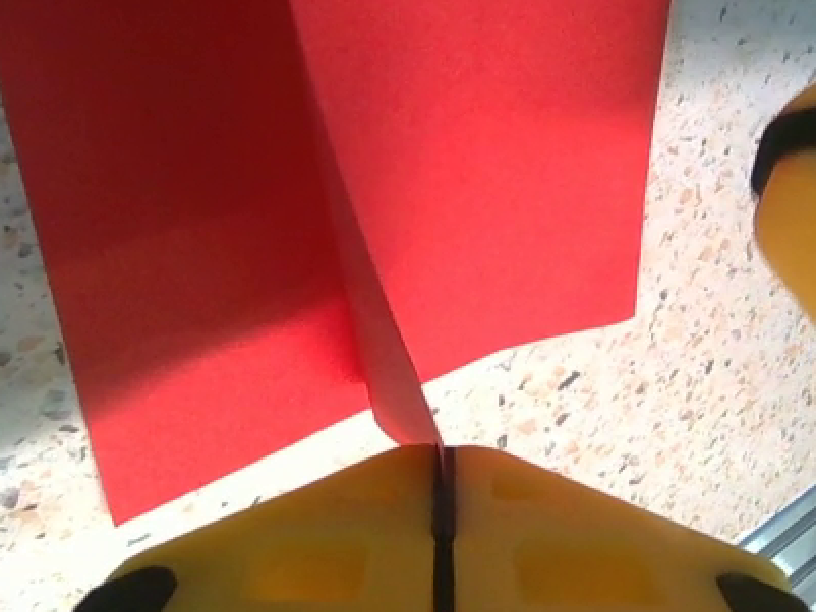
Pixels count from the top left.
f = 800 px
I'm the arm. In my wrist camera, how far is the red paper at (440,72) above or below where I'm pointing?
Relative to where the jaws point in the wrist view, the red paper at (440,72) is 0.038 m up.
what's the forward distance to the red paper at (440,72) from the fingertips along the tool axis
The red paper at (440,72) lies ahead of the gripper tips, along the gripper axis, by 0.038 m.
In the left-right direction, how far is the red paper at (440,72) from the fingers?
With respect to the gripper tips, the lateral displacement of the red paper at (440,72) is 0.001 m to the left.
